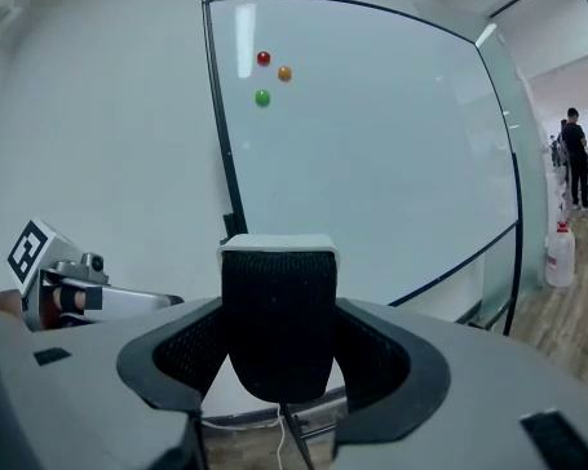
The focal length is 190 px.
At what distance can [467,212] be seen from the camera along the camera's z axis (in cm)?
51.9

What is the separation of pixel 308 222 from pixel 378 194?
183mm

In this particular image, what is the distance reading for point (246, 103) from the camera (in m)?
0.333

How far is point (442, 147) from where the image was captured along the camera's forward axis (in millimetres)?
461

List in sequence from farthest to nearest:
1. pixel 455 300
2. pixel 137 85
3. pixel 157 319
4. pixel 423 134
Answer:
pixel 455 300
pixel 423 134
pixel 137 85
pixel 157 319

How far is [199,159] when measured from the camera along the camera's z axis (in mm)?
337

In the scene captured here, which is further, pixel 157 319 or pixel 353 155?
pixel 353 155

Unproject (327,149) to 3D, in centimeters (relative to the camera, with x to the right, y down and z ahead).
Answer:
(7.3, -18.2, 38.6)

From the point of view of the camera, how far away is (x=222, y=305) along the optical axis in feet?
0.309

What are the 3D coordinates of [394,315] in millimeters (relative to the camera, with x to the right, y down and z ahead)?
(45, 37, 82)

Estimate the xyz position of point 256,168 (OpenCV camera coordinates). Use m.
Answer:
(-0.074, -0.129, 0.361)

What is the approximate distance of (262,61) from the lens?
0.320 meters

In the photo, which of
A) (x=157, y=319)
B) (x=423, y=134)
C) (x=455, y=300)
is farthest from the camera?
(x=455, y=300)

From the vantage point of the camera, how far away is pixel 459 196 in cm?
50.1

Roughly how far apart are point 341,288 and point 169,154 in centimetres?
46.7

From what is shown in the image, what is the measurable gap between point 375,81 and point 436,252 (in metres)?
0.500

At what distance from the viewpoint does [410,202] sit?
1.492 feet

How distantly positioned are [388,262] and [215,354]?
46.2cm

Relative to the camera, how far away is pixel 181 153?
32.7cm

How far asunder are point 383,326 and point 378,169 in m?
0.425

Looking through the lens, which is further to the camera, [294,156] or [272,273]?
[294,156]

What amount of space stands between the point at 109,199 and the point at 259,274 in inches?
17.26

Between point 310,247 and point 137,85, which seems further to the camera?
point 137,85
